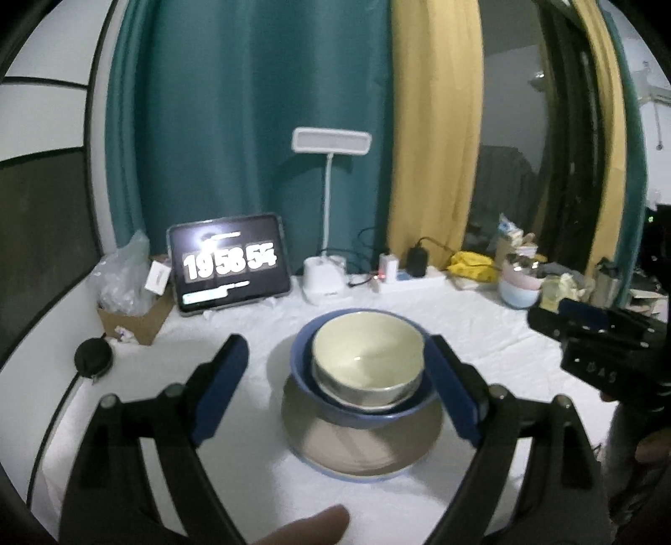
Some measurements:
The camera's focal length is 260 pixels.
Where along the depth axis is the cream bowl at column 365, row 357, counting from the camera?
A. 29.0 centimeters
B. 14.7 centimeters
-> A
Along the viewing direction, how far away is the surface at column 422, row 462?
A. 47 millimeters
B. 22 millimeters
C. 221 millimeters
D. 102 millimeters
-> C
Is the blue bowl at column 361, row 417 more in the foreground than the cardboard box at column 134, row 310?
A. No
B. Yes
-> B
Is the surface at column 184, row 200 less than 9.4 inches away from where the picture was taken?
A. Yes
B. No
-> B
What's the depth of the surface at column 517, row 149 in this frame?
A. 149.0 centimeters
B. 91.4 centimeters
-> B
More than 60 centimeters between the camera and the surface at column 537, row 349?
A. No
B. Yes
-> A
